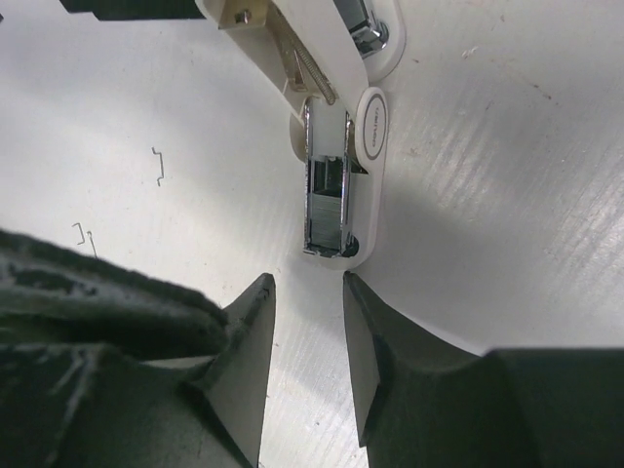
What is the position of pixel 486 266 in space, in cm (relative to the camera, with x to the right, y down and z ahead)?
(5.8, 1.0, 12.7)

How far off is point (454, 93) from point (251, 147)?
0.276ft

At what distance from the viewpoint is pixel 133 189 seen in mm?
204

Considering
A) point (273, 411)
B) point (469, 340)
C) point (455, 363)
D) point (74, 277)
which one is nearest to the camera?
point (74, 277)

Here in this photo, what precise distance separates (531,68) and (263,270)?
125 millimetres

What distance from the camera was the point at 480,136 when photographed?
0.12 metres

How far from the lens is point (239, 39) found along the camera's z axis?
90 mm

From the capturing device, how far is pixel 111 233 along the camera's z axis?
22.0cm

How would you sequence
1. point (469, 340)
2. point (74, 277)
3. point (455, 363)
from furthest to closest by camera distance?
point (469, 340) > point (455, 363) > point (74, 277)

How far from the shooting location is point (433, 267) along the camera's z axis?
5.34 inches

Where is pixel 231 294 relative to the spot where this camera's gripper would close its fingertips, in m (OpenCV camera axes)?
(-0.038, 0.011, 0.034)

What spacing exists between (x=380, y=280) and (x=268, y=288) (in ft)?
0.15

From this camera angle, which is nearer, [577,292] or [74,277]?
[74,277]

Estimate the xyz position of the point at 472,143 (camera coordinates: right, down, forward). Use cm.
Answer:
(5.2, -3.0, 12.3)

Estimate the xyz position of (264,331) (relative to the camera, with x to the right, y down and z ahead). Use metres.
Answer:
(-0.014, 0.027, 0.110)

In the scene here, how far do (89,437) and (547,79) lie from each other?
0.13m

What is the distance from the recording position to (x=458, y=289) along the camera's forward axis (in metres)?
0.13

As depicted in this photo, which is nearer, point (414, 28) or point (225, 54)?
point (414, 28)

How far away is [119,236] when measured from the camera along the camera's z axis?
0.711 ft

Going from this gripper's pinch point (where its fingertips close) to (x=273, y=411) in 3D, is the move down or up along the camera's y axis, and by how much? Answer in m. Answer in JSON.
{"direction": "down", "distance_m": 0.068}

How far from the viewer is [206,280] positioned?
0.623 ft

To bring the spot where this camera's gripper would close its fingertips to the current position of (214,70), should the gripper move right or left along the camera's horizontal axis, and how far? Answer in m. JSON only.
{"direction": "left", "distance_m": 0.042}

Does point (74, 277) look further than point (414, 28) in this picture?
No

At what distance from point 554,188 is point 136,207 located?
0.632 feet

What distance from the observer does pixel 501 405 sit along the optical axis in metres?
0.03

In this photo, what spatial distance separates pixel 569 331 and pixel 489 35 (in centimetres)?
9.6

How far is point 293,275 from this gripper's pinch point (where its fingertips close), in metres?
0.02
